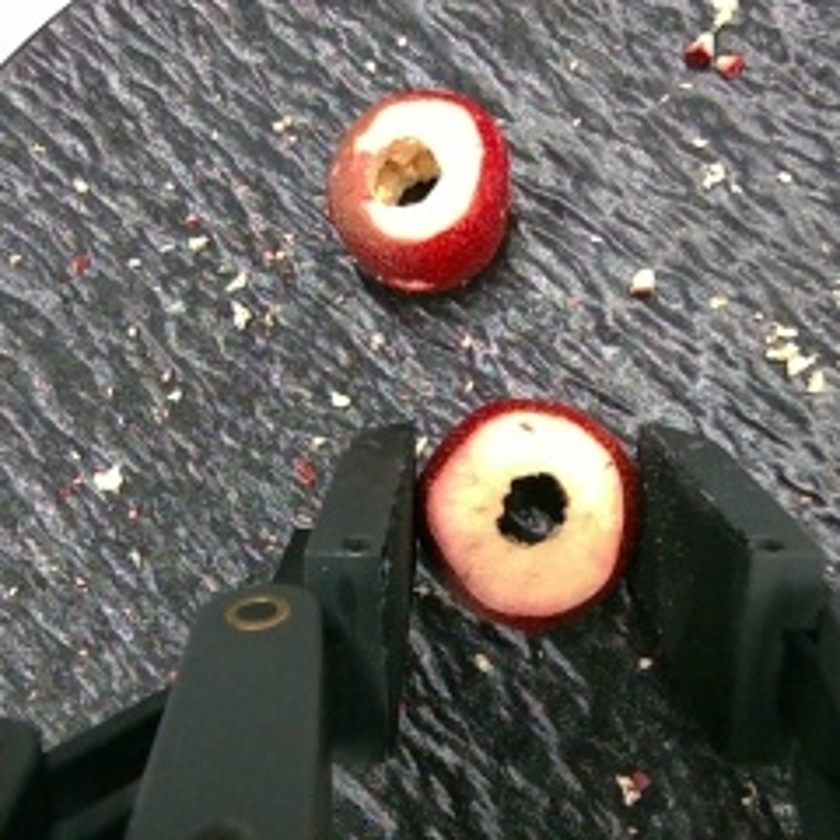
Question: Test: the cut red fruit near [418, 173] width greater than 1.3 cm?
Answer: Yep

Question: Distance of the cut red fruit near [418, 173] from the lens? Answer in centimeters. No need to be exact. Tell me briefly.
Answer: Its depth is about 12 cm.

